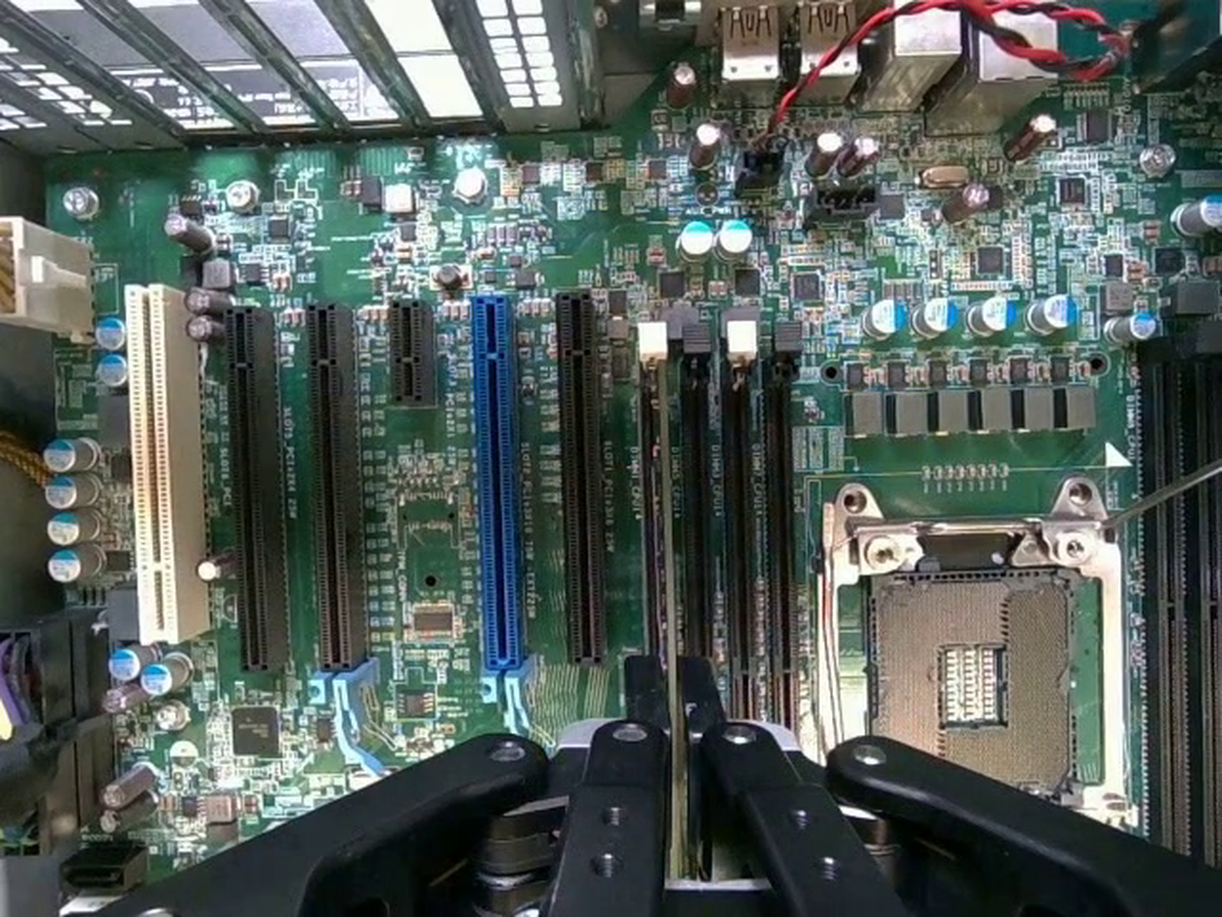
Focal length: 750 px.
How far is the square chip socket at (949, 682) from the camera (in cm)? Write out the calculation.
Actual size ≈ 4.6 cm
Endpoints: (877, 682), (1060, 682)
Size in the image = 1060 - 877 = 183 px
Depth = focal length * actual size / size in the image = 750 * 4.6 / 183 = 18.9 cm
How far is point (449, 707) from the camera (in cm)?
19.2
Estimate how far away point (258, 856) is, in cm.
7.7
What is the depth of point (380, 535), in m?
0.192
